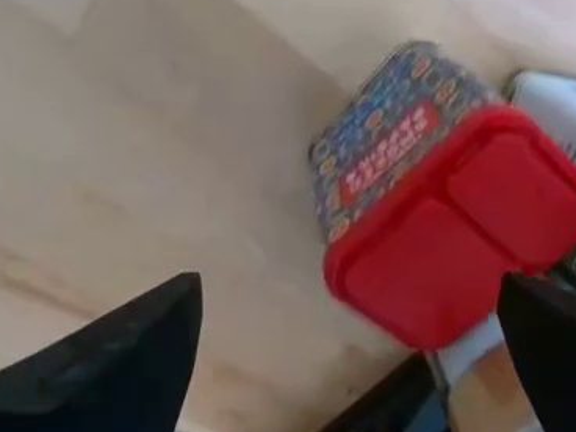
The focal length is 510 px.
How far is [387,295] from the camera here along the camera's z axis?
133mm

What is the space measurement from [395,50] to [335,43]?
0.022 metres

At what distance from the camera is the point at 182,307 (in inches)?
3.50

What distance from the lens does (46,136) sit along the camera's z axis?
19.7 centimetres

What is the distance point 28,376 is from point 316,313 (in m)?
0.190

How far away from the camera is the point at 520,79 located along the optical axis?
180 millimetres

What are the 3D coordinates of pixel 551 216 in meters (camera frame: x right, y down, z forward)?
(0.065, 0.000, 0.121)

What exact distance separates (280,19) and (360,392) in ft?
0.640

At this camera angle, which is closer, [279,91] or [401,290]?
[401,290]

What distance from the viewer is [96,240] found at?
0.222 m

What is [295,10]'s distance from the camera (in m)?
0.175

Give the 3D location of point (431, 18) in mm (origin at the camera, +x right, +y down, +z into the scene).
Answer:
(51, -70, 176)

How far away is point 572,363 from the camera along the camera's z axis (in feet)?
0.277

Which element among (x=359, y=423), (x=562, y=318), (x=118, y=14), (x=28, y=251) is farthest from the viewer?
(x=359, y=423)

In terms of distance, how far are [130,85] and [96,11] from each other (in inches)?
1.04

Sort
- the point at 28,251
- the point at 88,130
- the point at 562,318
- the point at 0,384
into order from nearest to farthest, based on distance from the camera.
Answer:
the point at 0,384
the point at 562,318
the point at 88,130
the point at 28,251

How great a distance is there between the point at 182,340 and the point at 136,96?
125 millimetres

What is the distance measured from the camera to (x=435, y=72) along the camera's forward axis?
0.147m

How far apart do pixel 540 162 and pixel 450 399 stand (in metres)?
0.068

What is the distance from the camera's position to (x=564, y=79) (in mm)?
184

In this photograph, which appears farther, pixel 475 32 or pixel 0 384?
pixel 475 32

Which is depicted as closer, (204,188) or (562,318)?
(562,318)

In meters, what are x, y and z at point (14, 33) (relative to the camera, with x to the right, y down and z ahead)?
(-0.094, -0.063, 0.178)
